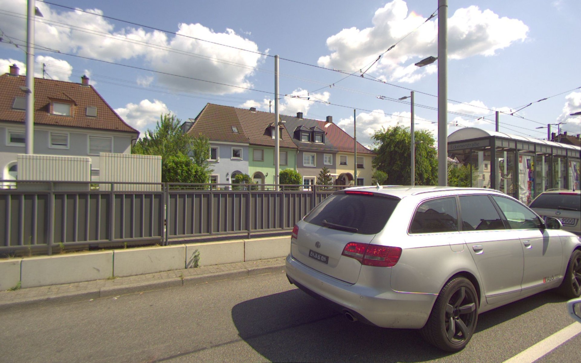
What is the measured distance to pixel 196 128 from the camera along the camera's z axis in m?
31.2

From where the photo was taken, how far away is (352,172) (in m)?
41.0

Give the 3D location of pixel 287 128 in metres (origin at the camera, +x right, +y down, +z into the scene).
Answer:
(-0.69, -6.79, 38.40)

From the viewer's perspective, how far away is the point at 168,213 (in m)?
4.73

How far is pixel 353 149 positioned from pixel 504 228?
33.4 meters

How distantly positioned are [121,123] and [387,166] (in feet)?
106

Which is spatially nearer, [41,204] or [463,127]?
[41,204]

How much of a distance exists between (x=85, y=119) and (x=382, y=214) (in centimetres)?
3050

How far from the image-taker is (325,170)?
114 ft

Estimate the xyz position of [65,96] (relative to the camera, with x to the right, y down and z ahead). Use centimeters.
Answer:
(-1958, -723, 2567)

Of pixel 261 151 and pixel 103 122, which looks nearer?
pixel 103 122

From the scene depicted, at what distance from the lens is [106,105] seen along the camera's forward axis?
93.1 ft

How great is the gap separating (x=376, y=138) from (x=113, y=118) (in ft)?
107

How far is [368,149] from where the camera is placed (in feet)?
138

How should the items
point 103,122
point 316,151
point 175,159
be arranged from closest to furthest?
point 175,159, point 103,122, point 316,151

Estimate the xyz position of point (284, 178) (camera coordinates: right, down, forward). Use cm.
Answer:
(-77, -52, 2958)

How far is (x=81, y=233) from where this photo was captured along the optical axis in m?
4.13

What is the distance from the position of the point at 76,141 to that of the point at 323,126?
95.3 ft

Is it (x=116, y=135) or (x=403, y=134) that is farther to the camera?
(x=403, y=134)

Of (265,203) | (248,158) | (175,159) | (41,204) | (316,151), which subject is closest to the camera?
(41,204)

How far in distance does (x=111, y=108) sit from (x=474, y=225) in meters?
32.3

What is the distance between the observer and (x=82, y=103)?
27.3 m

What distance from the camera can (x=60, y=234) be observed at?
405 centimetres
